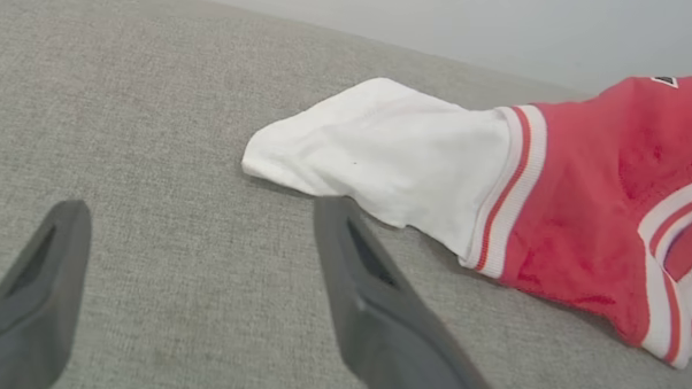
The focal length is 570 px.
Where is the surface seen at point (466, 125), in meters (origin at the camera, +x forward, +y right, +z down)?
(0.250, 0.048, -0.029)

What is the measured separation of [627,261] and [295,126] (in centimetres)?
14.5

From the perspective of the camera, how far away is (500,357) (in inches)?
9.14

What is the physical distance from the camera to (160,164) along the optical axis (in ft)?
0.796

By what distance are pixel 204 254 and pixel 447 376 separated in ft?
0.518

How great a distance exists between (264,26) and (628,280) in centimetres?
24.4

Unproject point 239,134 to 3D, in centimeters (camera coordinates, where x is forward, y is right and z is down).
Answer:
(27.3, -5.1, -2.9)

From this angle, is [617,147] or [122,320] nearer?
[122,320]

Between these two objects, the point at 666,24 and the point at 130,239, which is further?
the point at 666,24

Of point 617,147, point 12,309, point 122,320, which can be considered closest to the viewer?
point 12,309

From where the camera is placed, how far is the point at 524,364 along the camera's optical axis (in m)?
0.235

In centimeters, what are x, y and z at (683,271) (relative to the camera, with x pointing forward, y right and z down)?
(28.2, 14.1, 3.1)

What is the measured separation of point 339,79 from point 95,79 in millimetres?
143

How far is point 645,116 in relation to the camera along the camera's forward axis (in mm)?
299

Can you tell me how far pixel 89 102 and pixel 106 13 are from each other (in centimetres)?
10.2

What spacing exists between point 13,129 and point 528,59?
578 millimetres

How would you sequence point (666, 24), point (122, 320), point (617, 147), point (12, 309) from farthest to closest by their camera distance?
point (666, 24) → point (617, 147) → point (122, 320) → point (12, 309)

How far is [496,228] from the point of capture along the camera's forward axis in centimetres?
24.9

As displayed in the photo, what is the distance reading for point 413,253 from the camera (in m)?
0.253

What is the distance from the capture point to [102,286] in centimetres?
19.5

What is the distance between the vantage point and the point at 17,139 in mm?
228

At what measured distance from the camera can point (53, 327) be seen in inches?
2.98

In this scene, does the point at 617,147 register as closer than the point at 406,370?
No
